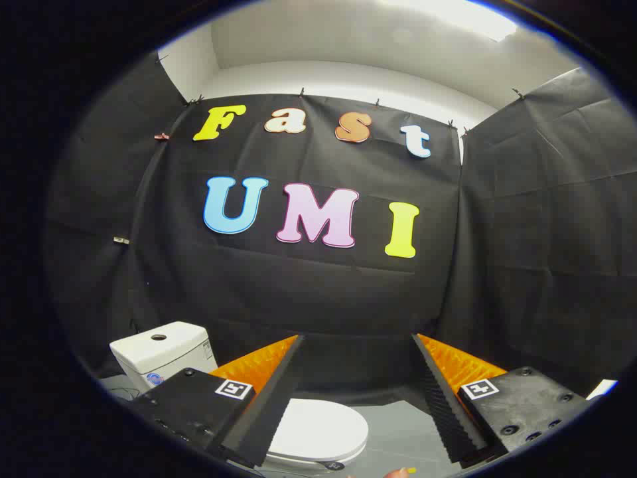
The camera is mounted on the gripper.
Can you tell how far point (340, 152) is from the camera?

~42.2 in

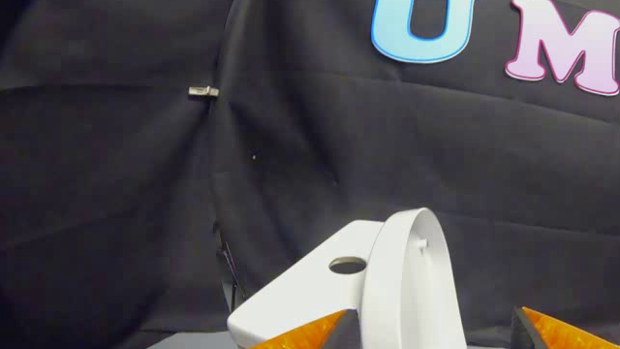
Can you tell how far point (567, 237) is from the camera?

~27.6 in

